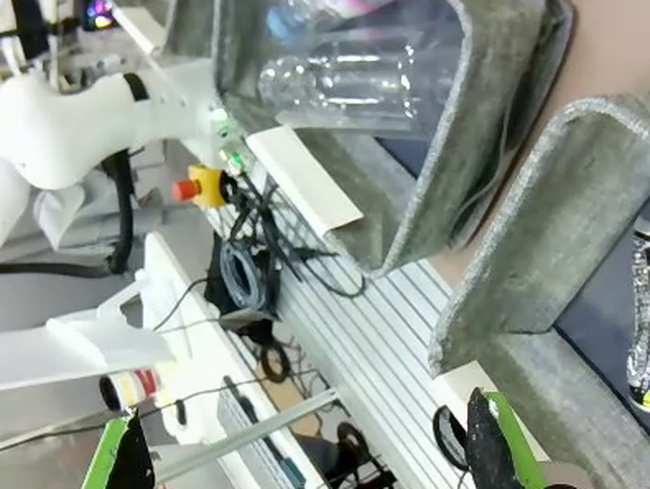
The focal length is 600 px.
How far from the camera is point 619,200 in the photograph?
1.053 ft

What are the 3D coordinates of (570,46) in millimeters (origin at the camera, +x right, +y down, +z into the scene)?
(153, -123, 338)

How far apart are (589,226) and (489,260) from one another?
7.3 centimetres

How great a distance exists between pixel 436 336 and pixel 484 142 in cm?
12.2

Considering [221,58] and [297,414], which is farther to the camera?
[297,414]

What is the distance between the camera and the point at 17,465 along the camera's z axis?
2.06 metres

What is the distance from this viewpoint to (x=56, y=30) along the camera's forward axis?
1.45 meters

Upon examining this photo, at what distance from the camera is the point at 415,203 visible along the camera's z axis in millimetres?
357

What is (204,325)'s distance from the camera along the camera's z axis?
0.95 metres

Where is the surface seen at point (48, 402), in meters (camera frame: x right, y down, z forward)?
(-1.153, 0.653, 2.256)

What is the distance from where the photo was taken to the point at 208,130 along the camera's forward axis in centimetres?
86.0

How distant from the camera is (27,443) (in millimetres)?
2123

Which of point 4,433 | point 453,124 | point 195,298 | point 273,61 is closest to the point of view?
point 453,124

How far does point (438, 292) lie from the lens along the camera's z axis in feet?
1.86

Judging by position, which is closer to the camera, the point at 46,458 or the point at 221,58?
the point at 221,58

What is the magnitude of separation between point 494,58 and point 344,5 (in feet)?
0.47

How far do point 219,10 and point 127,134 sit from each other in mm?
347

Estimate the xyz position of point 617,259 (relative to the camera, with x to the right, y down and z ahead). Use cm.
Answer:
(18.3, 0.7, 34.4)

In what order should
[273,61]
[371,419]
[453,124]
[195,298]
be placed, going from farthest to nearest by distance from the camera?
[195,298] → [371,419] → [273,61] → [453,124]

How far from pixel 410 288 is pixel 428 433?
172 millimetres

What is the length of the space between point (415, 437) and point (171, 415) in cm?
62.3

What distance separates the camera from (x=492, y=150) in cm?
36.1

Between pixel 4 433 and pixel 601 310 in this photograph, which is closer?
pixel 601 310
